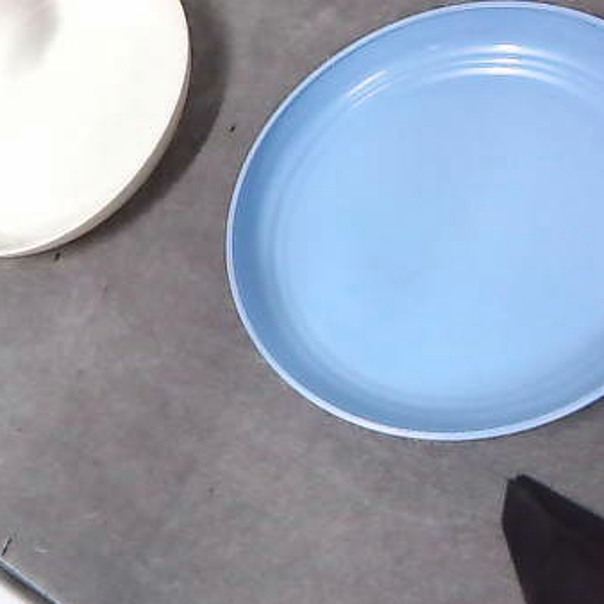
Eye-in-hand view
> Should the end effector go left or right so it's aligned with the blue plate at [476, 213]?
right
> Estimate how much forward motion is left before the fingertips draw level with the overexposed white plate at [43, 115]. Use centimetres. Number only.
40.0
> Which side would I find the overexposed white plate at [43, 115] on relative to my fingers, left or right?
left
> Can you tell how far the blue plate at [476, 213] is from the camera in centimetres? Number only.
35.3
> vertical offset of the overexposed white plate at [43, 115] from the tool axis in the end effector's frame in centimetres?
up 0.5
